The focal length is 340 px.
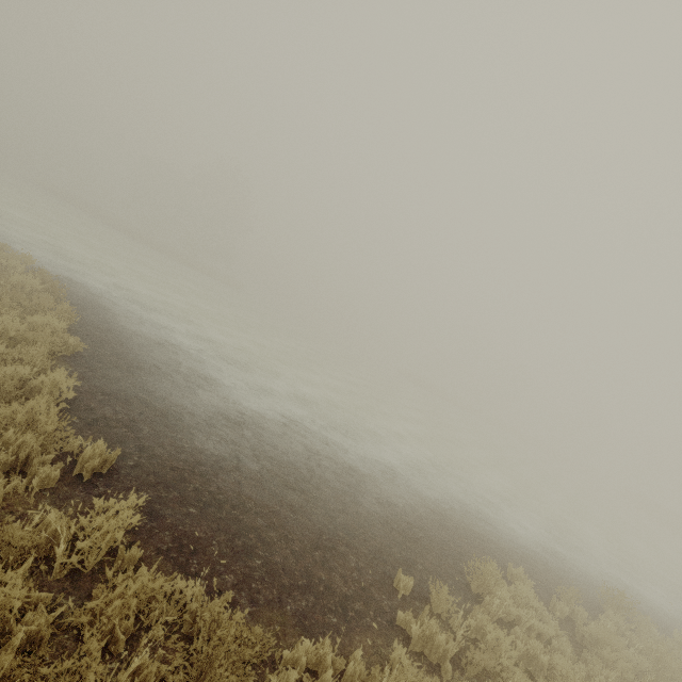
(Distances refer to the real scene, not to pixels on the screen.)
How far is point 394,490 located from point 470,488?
604cm

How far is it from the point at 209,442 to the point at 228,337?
461 inches

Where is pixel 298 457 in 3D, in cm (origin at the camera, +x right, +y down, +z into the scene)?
(-105, 291, 852)

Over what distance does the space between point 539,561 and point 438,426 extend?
649 inches

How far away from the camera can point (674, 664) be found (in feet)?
21.6

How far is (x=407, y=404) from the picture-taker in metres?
29.6

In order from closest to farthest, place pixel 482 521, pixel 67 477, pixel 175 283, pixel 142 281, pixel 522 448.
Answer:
pixel 67 477, pixel 482 521, pixel 142 281, pixel 175 283, pixel 522 448

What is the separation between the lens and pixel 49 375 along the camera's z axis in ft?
17.9

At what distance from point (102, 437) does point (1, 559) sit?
8.12 ft

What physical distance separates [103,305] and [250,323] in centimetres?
1543

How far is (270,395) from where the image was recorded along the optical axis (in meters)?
12.1

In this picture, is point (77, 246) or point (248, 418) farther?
point (77, 246)

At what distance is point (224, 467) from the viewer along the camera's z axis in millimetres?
6504

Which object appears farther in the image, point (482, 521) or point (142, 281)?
point (142, 281)

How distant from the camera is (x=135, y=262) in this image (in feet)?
87.6

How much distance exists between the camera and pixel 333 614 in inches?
180

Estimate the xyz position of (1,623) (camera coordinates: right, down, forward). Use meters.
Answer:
(-2.61, 2.18, 2.63)

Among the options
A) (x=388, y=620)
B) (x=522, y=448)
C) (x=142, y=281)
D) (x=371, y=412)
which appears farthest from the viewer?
(x=522, y=448)

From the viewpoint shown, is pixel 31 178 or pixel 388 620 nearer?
pixel 388 620

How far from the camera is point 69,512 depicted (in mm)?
3988

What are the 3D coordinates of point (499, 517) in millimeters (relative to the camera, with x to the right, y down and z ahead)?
(5634, 6279, 12141)

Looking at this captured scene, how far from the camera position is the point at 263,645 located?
371 centimetres
